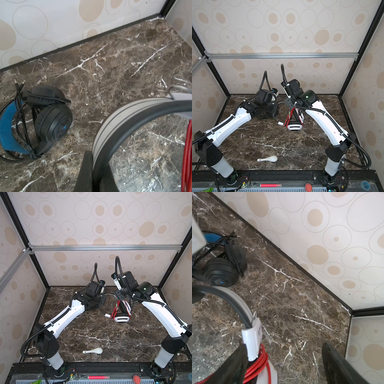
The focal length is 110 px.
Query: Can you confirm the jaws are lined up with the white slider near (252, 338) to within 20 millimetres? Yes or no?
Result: No.
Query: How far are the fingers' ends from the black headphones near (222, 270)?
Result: 307 millimetres.
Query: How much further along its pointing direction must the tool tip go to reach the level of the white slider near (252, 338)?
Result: 24 millimetres.
